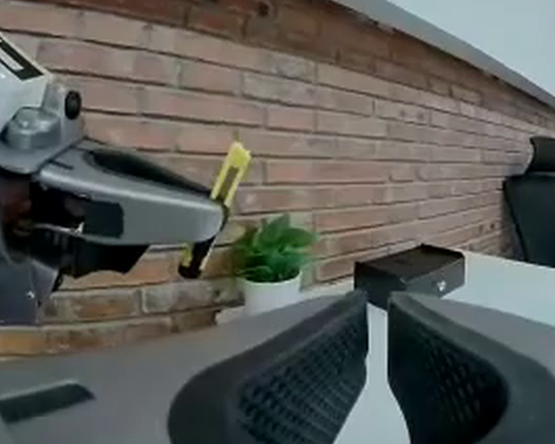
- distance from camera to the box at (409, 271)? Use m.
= 0.652
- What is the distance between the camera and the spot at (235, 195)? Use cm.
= 66.5
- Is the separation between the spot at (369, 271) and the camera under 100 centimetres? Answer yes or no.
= yes
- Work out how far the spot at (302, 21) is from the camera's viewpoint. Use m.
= 0.644
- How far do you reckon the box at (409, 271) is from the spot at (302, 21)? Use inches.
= 24.5
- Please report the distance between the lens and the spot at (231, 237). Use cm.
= 67.9
